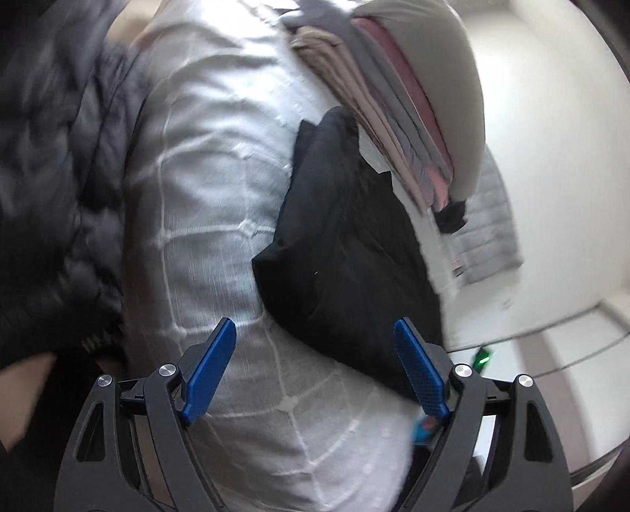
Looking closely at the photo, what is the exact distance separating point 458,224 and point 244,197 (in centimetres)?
162.1

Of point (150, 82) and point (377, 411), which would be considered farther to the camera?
point (377, 411)

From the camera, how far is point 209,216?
0.540 feet

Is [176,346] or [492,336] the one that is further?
[492,336]

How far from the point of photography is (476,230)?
1753 mm

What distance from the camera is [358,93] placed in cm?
57.0

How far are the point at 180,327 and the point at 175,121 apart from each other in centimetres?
16.8

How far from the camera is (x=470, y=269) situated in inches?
70.35

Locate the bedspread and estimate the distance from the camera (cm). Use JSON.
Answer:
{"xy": [205, 205], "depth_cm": 16.4}

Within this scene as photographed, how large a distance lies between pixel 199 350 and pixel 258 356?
0.08 meters

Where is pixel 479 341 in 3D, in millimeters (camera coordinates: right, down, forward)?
(1633, 821, 1883)

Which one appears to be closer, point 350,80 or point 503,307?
point 350,80

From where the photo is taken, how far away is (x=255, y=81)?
9.68 inches

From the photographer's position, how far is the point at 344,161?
270 mm

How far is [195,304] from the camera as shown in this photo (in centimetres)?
15.1

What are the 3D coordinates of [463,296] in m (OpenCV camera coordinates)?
(1.415, 0.368, 1.968)

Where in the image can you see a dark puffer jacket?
(51,177)

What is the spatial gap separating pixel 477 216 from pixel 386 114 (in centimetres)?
162.2

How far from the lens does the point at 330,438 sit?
0.18 metres
